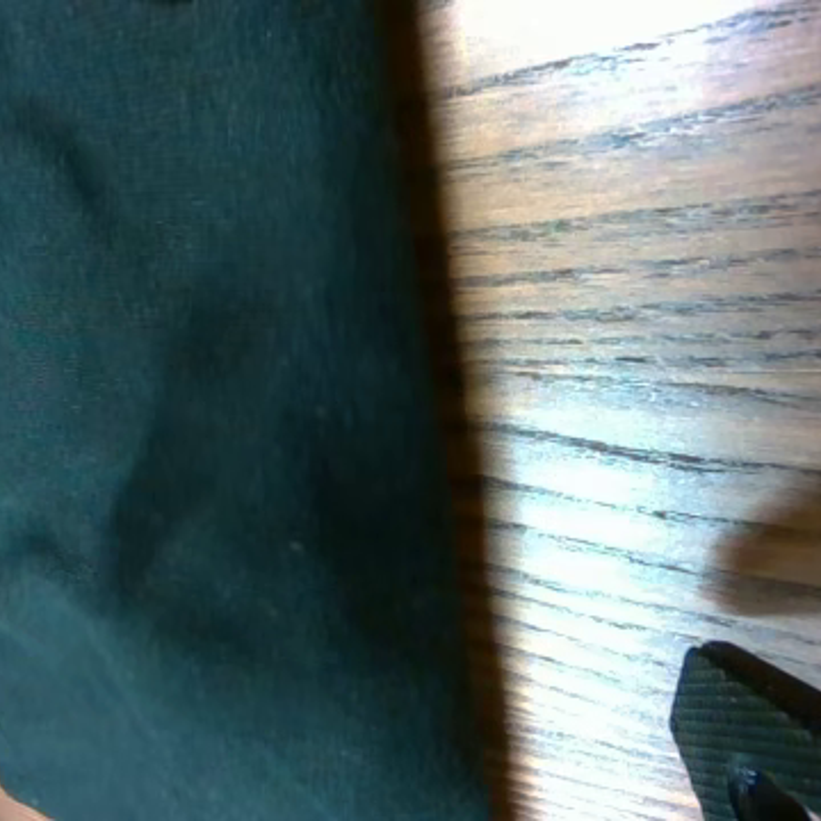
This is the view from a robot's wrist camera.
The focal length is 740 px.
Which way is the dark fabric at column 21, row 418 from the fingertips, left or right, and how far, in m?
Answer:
Something like 0.059 m left.
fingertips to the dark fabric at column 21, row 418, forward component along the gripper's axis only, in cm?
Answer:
Approx. 5.4 cm.
